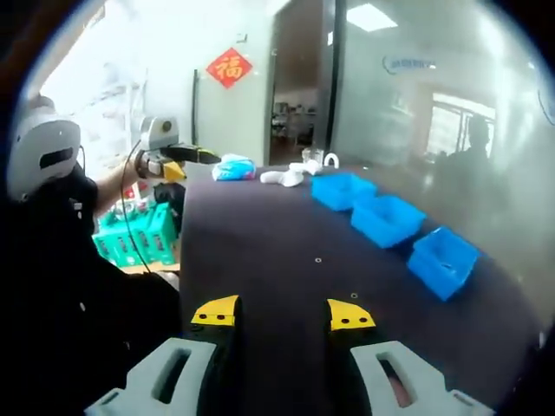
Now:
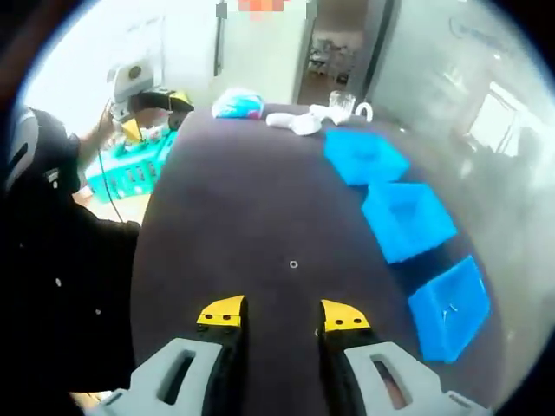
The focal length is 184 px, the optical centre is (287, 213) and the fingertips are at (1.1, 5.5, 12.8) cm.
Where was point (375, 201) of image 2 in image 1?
[359, 211]
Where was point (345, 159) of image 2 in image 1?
[329, 193]
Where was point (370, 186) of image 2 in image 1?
[354, 206]
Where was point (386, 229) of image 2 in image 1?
[374, 226]
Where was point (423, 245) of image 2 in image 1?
[406, 229]
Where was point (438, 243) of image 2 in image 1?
[416, 226]
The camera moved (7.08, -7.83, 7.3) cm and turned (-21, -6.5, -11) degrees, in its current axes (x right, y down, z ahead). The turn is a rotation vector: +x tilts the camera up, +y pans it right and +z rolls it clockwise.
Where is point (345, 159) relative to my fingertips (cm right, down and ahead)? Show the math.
Match in image 1: (329, 193)
Lens distortion: too large to triangulate
Estimated depth ≈ 30.6 cm
Right of the camera ≈ 10.3 cm
Down from the camera ≈ -9.8 cm
Offset = (right, down, depth) − fingertips = (10.3, -9.8, 30.6) − (1.1, 5.5, 12.8) = (9.2, -15.3, 17.8) cm
Between the fingers? no
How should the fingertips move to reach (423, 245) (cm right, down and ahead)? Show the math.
Match in image 1: (406, 229)
Lens distortion: noticeable, but triangulation still works here
With the camera's turn undone = (406, 229) rotated by (21, 6.5, 11) degrees = (441, 186)
Shift in y = 186 − 245 = -59 px
Pixels from centre = 186 − 213 = -27 px
Depth = (focal length × move down − pixels from centre × move ahead) / shift = (184 × (-7.83) − (-27) × 7.3) / (-59) = (-1440.72 − (-197.1)) / (-59) = -1243.62 / (-59) = 21.1 cm
Right of the camera ≈ 19.8 cm
Down from the camera ≈ 4.6 cm
Offset = (right, down, depth) − fingertips = (19.8, 4.6, 21.1) − (1.1, 5.5, 12.8) = (18.7, -0.9, 8.3) cm
Between the fingers? no
